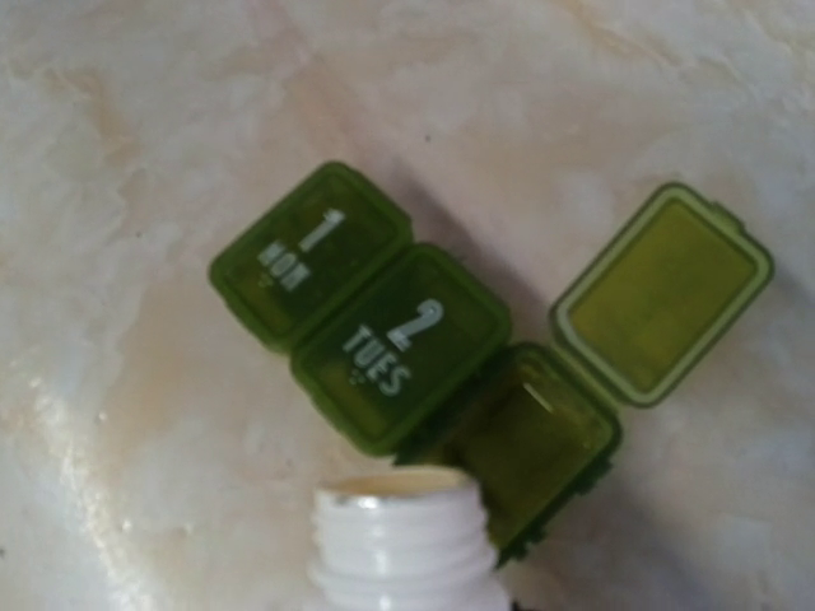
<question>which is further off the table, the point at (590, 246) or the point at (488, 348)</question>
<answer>the point at (488, 348)</answer>
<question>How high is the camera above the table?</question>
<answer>about 147 mm</answer>
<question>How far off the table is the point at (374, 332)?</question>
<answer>about 25 mm</answer>
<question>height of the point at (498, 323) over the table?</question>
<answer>about 25 mm</answer>
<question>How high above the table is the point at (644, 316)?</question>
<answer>about 26 mm</answer>
